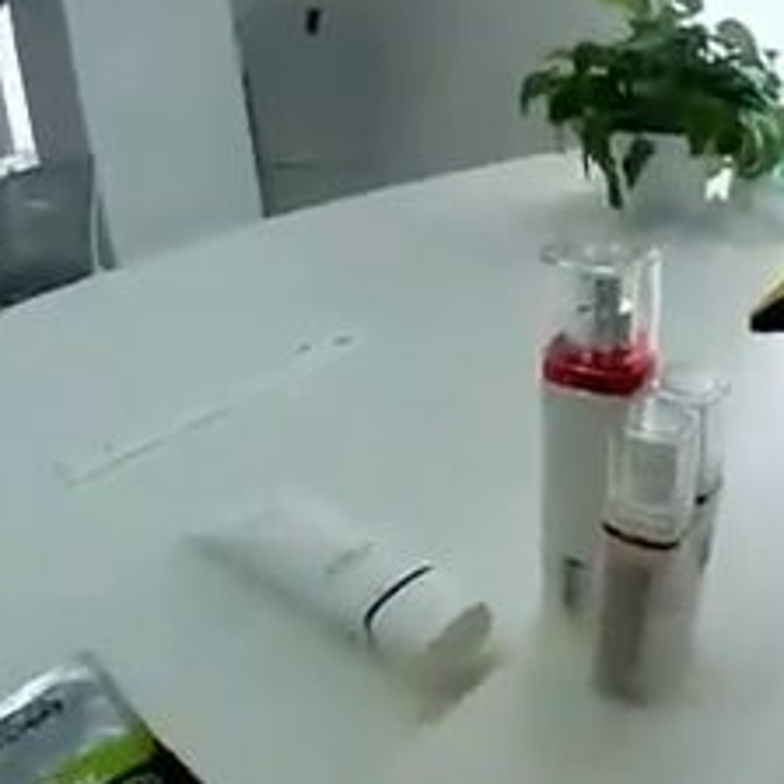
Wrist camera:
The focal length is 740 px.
quick check: the small bottle at pixel (645, 579) or the white tube at pixel (306, 551) closer to cam? -> small bottle
check: width of the white tube at pixel (306, 551) < 11 centimeters? -> Yes.
Need depth of the potted plant at pixel (663, 103) from the camera. Use cm. Leave out the unit. -> 80.2
